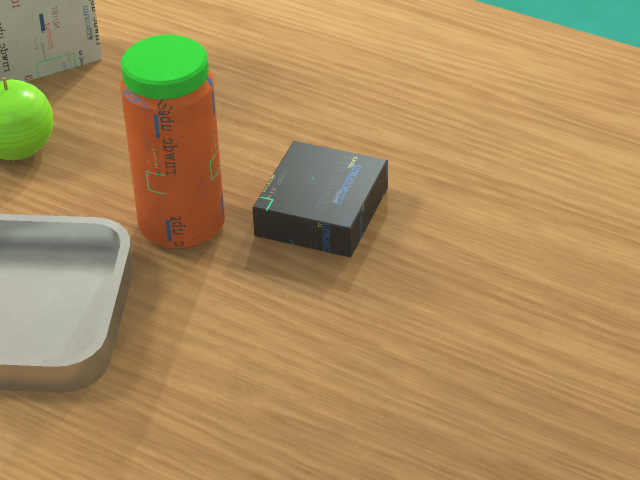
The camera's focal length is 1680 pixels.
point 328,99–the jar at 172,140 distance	23 cm
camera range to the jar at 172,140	112 cm
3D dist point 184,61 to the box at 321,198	15 cm
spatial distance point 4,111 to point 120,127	10 cm
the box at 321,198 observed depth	118 cm
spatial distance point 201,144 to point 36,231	14 cm
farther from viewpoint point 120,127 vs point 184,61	point 120,127
